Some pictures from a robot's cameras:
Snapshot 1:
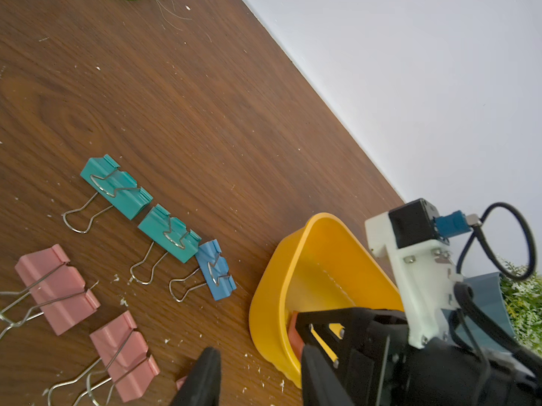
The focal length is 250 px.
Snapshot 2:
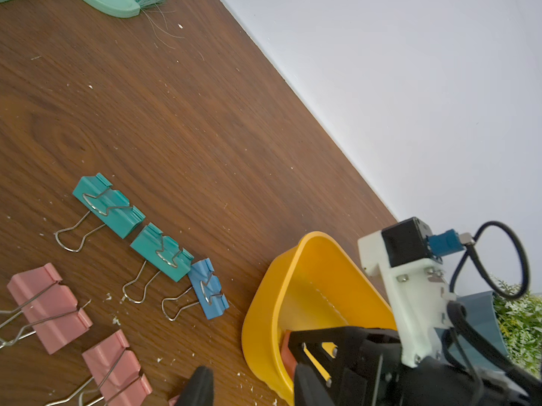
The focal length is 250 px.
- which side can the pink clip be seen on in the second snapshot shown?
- Left.
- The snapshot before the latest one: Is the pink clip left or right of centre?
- Left.
